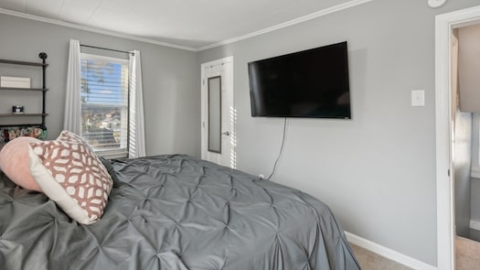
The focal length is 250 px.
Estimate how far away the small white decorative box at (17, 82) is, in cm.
296.6
